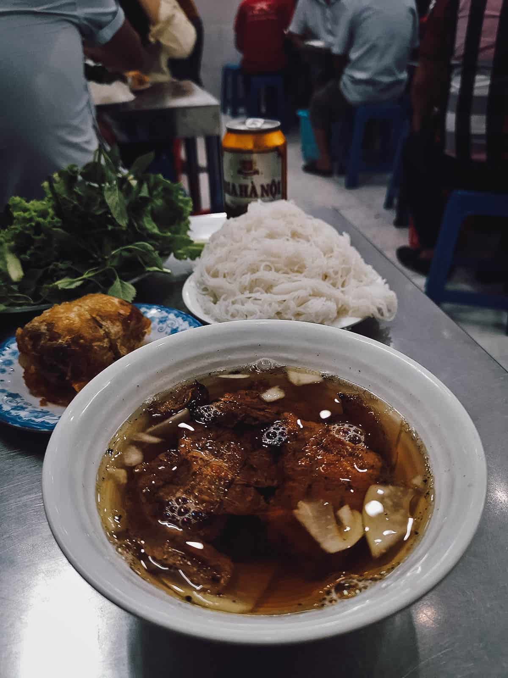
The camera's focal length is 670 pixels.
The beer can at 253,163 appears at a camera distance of 61.8 centimetres.
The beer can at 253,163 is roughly 6.0 centimetres across.
